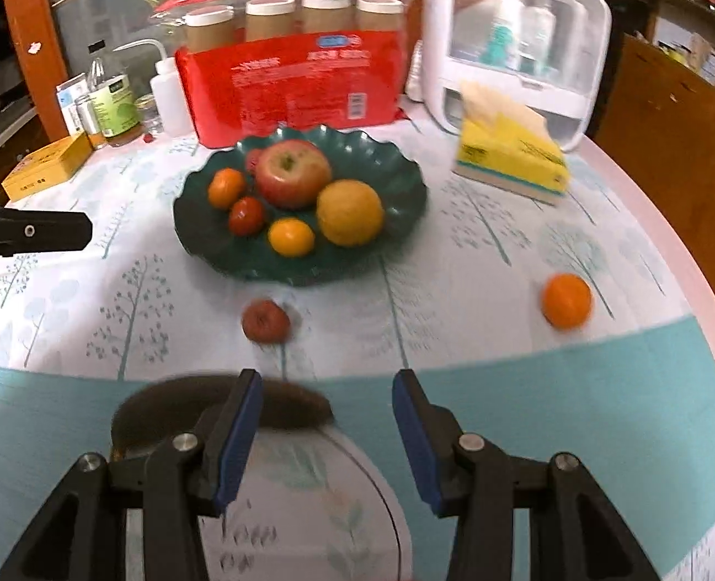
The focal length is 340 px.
<question>hey which is further back, the tabletop @ [436, 296] or the surface at [502, 380]</question>
<answer>The tabletop @ [436, 296].</answer>
<question>How far would I have to move to get from the green fruit plate @ [215, 241] to the loose orange @ [567, 300] in a straight line, in cm? A rough figure will do. Say it as you would aloud.</question>
<answer>Twenty-nine centimetres.</answer>
<question>Need the closer of the white plate @ [315, 544] and the surface at [541, 78] to the camera.</question>
<answer>The white plate @ [315, 544].</answer>
<question>The loose orange @ [567, 300] and the green fruit plate @ [215, 241]: which is further from the camera?</question>
<answer>The green fruit plate.</answer>
